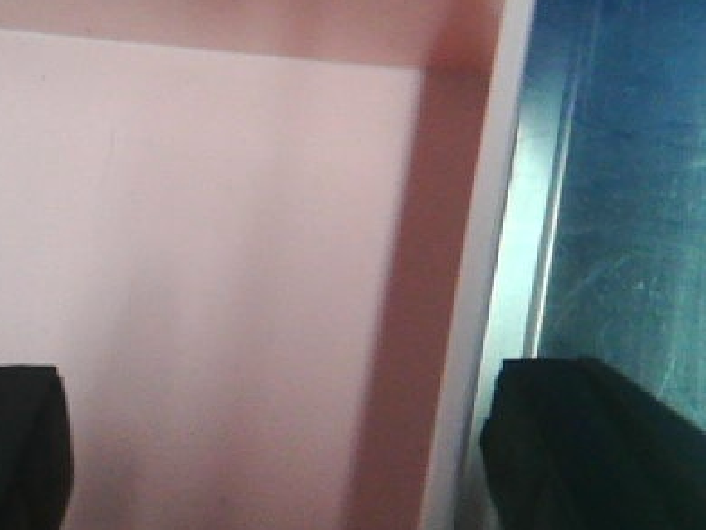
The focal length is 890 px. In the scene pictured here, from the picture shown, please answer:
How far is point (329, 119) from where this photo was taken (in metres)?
0.239

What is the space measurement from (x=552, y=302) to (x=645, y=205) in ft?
0.111

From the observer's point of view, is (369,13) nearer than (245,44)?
Yes

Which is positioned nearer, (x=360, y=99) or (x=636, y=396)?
(x=636, y=396)

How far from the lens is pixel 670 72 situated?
23.8 cm

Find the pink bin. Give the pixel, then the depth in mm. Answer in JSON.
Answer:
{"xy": [151, 148], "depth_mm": 247}

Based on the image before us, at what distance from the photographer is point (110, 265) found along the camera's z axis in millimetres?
243

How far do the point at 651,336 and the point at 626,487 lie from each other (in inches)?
5.86

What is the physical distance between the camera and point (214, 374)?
232 mm

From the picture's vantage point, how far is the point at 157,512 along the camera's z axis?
0.229 m

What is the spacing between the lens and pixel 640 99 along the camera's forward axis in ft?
0.781

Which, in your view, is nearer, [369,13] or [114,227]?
[369,13]

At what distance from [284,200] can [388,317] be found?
0.042m

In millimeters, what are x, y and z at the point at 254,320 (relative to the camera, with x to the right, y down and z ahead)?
(-25, 14, 232)

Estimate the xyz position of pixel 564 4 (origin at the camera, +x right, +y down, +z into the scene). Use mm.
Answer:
(58, -71, 247)

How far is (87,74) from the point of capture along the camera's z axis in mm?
255

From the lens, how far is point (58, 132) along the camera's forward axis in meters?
0.253

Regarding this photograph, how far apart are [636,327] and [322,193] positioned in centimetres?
8.4
